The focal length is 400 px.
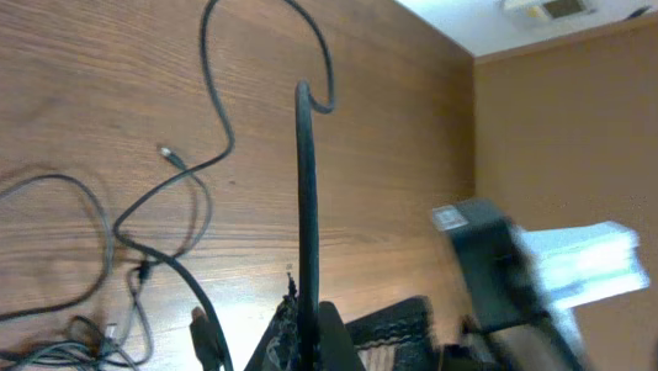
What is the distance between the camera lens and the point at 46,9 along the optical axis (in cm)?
31.2

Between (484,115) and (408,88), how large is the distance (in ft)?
1.020

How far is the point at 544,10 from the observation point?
2.357 ft

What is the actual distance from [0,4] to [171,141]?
16.6cm

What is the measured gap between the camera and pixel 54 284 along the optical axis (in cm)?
31.4

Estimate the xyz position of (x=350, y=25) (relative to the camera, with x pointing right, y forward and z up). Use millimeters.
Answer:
(33, 612, 246)

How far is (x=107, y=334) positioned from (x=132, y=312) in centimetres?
2.6

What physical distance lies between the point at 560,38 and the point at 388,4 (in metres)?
0.420

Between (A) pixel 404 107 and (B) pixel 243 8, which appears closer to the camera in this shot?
(B) pixel 243 8

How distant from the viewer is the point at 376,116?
65.6 centimetres

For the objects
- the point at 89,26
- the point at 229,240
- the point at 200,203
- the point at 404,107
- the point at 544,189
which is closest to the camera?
the point at 89,26

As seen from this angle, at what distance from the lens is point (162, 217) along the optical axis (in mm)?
382

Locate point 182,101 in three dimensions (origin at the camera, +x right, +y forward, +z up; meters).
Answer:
(-0.149, 0.401, 0.085)

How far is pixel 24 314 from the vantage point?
298mm

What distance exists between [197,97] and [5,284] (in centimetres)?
23.2

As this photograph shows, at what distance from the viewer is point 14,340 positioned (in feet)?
0.961

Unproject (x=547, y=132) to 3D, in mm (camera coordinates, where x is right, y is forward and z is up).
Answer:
(470, 871, 114)

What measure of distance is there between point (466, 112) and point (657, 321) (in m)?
0.532

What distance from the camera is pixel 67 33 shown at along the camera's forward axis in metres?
0.323

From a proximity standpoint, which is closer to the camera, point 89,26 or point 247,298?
point 89,26

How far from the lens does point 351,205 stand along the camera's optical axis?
0.603 metres

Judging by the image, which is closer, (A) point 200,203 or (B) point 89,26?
(B) point 89,26

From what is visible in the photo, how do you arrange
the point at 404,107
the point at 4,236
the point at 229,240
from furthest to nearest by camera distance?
the point at 404,107 > the point at 229,240 > the point at 4,236
